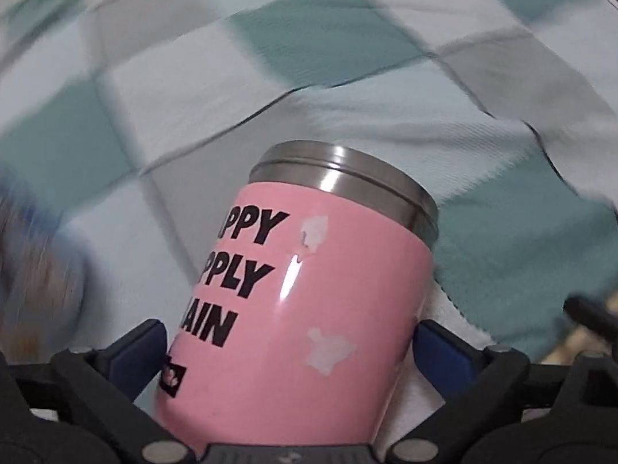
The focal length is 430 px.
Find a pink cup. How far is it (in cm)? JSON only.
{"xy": [294, 315], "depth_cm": 11.6}
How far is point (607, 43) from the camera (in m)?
0.243
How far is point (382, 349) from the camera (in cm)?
12.1
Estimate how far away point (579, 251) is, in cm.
17.5
